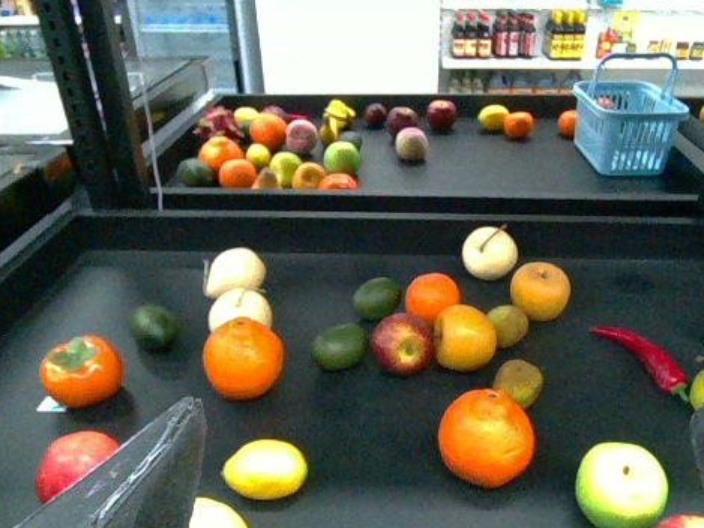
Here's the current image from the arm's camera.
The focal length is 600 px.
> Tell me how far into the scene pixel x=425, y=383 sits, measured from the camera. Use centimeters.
Approx. 73.8 cm
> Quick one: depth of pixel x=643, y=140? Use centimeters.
Approx. 126.1 cm
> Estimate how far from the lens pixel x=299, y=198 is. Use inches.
Approx. 44.2 in
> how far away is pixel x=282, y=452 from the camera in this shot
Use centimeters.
Approx. 59.9 cm
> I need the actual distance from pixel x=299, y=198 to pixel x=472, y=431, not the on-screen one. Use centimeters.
Approx. 65.8 cm
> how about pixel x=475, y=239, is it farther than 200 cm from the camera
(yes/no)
No
